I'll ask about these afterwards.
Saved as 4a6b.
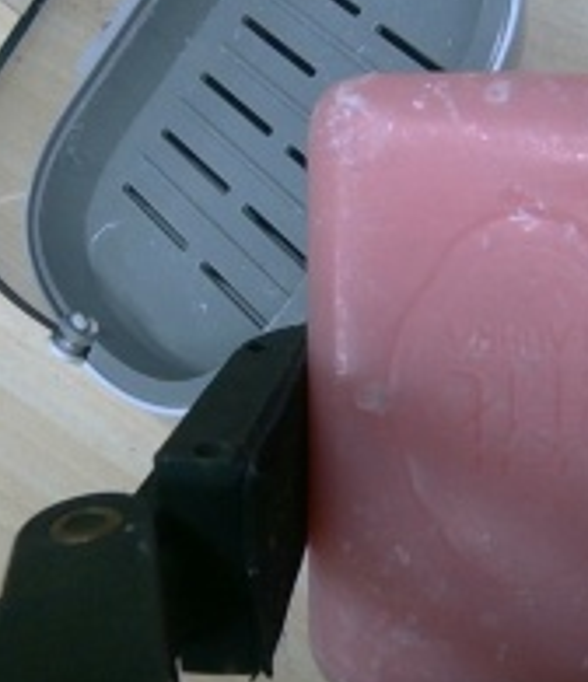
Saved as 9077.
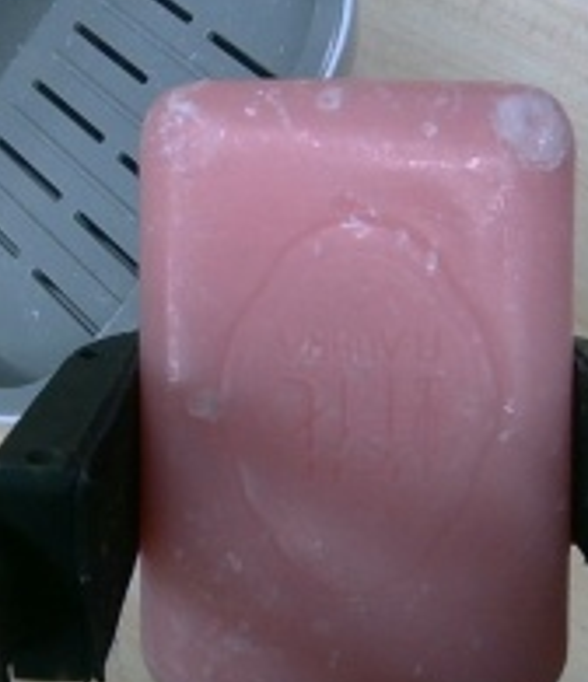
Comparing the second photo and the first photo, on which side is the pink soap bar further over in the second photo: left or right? Left.
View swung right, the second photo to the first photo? No.
